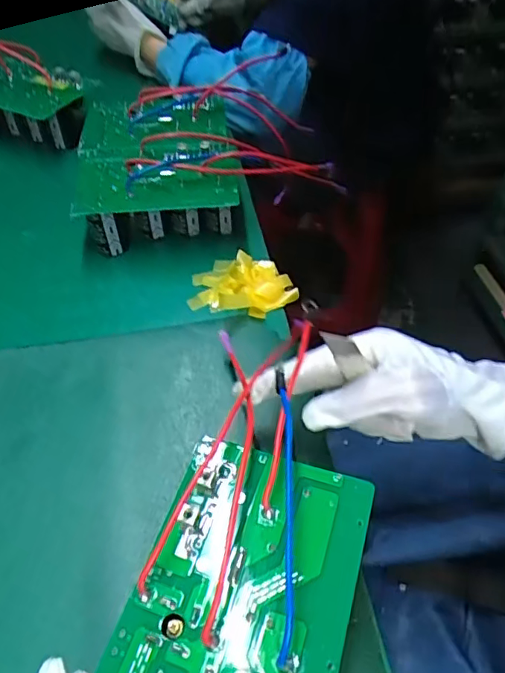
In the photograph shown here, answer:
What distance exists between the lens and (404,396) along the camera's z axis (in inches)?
12.17

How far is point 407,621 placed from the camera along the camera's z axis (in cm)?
39.1

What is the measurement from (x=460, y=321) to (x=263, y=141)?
98.0 cm

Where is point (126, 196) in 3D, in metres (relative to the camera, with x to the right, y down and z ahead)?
(-0.119, -0.131, 0.492)

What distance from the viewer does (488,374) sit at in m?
0.34

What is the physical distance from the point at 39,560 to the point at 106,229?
0.963ft

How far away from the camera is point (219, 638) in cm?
25.9

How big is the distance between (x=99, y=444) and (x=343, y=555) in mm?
199

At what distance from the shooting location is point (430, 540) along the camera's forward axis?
0.39 metres

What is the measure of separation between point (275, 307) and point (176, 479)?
17.8 centimetres

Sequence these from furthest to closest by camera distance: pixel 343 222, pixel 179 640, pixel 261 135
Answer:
pixel 343 222, pixel 261 135, pixel 179 640

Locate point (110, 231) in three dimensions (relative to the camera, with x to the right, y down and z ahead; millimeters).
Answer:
(-135, -100, 498)

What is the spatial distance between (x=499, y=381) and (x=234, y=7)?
33.53 inches

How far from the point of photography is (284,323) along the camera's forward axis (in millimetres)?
463

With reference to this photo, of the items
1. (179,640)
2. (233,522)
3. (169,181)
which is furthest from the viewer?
(169,181)

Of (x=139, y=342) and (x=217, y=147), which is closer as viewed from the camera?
(x=139, y=342)

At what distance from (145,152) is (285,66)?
199mm

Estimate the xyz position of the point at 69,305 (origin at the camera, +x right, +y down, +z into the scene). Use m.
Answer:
(-0.170, -0.029, 0.488)

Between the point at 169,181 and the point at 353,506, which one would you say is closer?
the point at 353,506

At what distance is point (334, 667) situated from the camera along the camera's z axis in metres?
0.25

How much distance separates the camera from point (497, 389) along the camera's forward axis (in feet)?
1.07

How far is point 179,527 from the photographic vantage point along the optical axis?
0.29 metres

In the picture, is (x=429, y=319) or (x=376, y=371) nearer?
(x=376, y=371)
